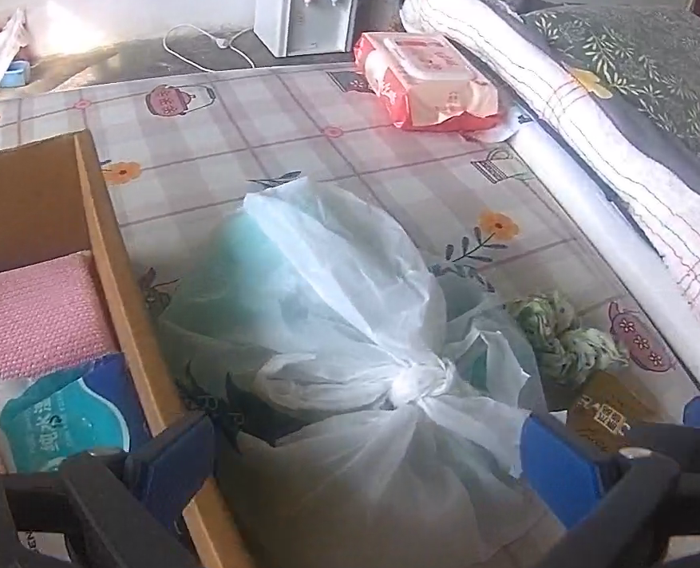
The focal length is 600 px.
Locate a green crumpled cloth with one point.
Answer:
(562, 333)

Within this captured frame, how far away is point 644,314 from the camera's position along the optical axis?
0.460m

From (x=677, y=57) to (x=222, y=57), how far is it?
1.416 meters

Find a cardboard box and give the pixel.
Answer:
(107, 233)

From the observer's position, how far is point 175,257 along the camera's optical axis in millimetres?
449

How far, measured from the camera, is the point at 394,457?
0.258 meters

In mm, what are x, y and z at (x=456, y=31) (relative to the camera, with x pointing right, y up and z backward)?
(129, 309, -674)

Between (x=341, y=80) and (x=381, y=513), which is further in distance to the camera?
(x=341, y=80)

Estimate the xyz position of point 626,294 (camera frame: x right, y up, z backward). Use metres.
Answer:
(0.236, -0.009, -0.471)

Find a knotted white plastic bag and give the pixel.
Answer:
(362, 329)

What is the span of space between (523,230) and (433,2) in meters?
0.368

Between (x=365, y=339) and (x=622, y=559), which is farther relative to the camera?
(x=365, y=339)

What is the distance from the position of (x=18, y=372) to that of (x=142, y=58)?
1.660 m

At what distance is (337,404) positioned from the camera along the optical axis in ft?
0.897

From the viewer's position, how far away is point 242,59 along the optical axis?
1.749 metres

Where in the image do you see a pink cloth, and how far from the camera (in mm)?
(43, 313), 337 mm

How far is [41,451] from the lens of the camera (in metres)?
0.262

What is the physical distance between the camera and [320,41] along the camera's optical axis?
180.1 centimetres

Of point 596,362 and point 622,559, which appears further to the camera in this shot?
point 596,362

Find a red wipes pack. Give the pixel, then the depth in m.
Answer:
(426, 81), 0.579 m

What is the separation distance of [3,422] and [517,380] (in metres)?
0.265

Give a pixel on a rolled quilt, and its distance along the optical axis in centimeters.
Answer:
(618,169), 51.0 centimeters

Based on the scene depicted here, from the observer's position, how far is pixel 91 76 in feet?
5.269
